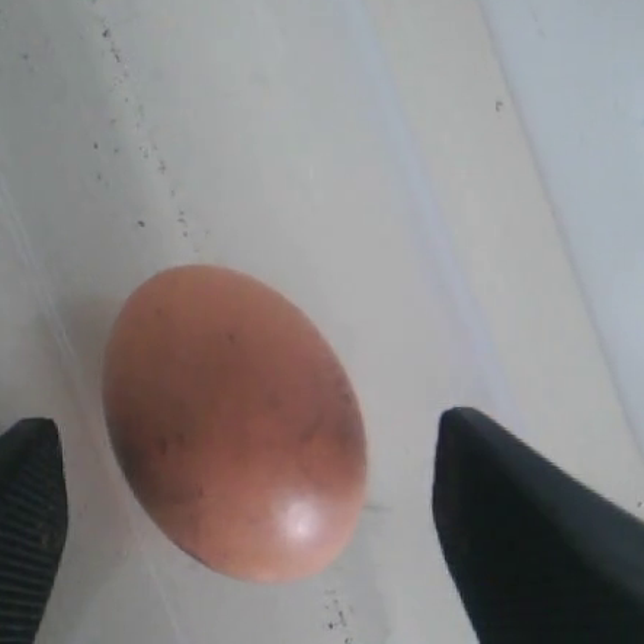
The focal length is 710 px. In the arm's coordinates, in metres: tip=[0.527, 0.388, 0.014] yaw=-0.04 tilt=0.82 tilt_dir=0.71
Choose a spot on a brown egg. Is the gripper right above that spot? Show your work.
Brown egg: pixel (234, 419)
Spot straight below the gripper: (125, 452)
Error right in the image ≈ -0.011 m (measured parallel to the ground, though from here the point appears right of the landing spot)
Error up in the image ≈ 0.010 m
Image right, in the arm's axes = (cos(yaw), sin(yaw)) = (cos(-0.04), sin(-0.04)) = (0.999, -0.040)
Image up, in the arm's axes = (-sin(yaw), cos(yaw)) = (0.040, 0.999)
Move = error right × image right + error up × image up = -0.011 × (0.999, -0.040) + 0.010 × (0.040, 0.999) = (-0.011, 0.010) m
Goal = tip + move = (0.527, 0.388) + (-0.011, 0.010) = (0.516, 0.398) m
Distance to move = √((-0.011)² + 0.010²) = 0.015 m
Lined up (within 0.02 m)? 0.015 < 0.02, so yes
